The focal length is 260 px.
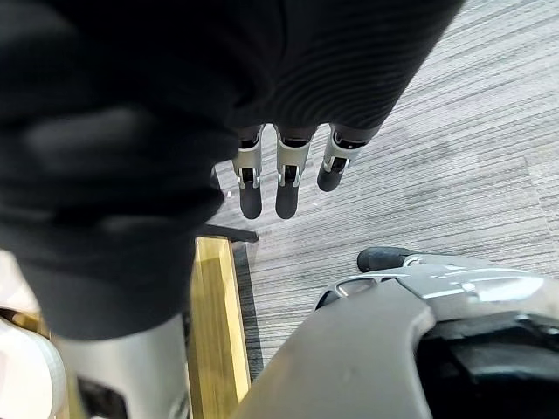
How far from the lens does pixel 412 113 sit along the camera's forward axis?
0.52 m

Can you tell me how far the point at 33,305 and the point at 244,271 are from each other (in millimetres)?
454

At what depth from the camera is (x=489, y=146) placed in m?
0.45

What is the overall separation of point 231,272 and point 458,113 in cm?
54.2

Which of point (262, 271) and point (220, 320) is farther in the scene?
point (262, 271)

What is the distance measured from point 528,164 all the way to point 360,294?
507 mm

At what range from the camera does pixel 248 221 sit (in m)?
0.67

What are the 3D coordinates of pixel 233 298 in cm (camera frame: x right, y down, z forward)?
(-8.4, 16.9, 56.8)

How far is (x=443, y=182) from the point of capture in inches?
19.00

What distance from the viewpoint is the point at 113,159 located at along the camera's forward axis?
4.4 centimetres

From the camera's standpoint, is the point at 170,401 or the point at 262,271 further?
the point at 262,271

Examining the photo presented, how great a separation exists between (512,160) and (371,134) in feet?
1.61

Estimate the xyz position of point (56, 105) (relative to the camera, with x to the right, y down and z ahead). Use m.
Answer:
(-0.032, -0.017, 0.038)

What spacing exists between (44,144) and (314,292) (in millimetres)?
578

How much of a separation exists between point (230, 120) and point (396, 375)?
0.08 metres

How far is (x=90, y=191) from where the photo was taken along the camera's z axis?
0.146ft

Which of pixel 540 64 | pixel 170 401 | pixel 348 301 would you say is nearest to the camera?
pixel 170 401

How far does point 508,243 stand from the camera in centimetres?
43.0

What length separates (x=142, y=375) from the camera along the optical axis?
0.187ft

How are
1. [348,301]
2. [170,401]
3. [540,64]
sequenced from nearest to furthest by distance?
[170,401], [348,301], [540,64]

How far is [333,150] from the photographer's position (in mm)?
136

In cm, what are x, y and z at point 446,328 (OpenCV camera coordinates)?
(6.2, 3.8, 9.3)

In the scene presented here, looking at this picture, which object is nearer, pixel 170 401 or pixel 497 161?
pixel 170 401
